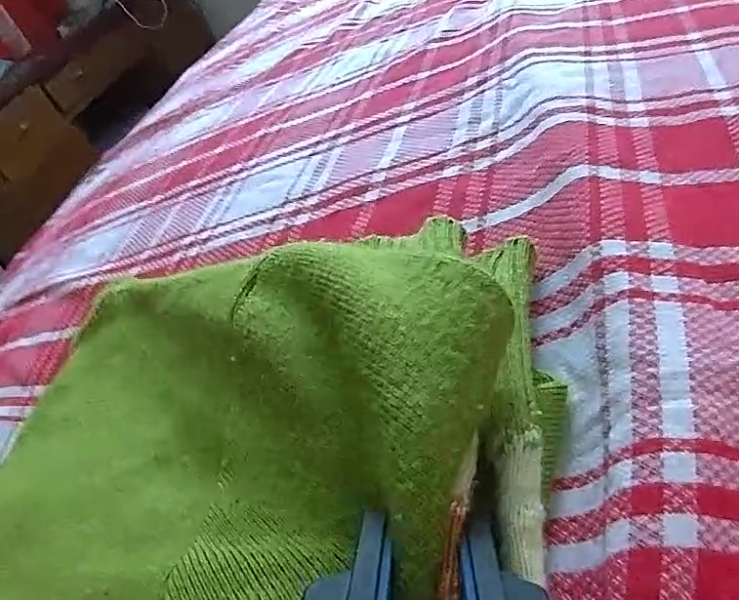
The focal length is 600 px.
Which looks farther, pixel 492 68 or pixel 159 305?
pixel 492 68

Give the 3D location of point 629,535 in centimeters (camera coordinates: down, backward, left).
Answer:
(4.8, -10.9, -5.4)

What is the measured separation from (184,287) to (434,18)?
0.335 m

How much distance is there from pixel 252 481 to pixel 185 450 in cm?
3.3

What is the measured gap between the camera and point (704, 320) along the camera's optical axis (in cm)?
13.8

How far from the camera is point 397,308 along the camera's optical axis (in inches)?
5.22

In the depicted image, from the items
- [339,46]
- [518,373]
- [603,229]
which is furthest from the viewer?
[339,46]

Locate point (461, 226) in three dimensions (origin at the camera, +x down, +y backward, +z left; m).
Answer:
(-0.027, -0.213, -0.032)

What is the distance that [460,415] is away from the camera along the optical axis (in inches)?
4.54

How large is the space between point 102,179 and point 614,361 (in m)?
0.557

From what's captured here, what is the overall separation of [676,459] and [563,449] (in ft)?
0.095

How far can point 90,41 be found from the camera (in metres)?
1.653

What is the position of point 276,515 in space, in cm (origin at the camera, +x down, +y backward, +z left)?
(5.0, -13.3, 2.2)

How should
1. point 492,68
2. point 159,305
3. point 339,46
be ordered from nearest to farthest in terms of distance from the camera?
point 159,305 → point 492,68 → point 339,46

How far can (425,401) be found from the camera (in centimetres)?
11.5

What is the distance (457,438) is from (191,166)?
1.236 ft

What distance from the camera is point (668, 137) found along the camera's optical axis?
0.655 feet

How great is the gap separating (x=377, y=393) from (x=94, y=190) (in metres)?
0.517

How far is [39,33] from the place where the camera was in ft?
5.828

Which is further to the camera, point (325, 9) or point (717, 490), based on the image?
point (325, 9)

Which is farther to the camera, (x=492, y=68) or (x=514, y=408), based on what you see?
(x=492, y=68)

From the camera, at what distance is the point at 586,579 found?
0.111 metres

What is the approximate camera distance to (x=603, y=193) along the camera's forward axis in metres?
0.186
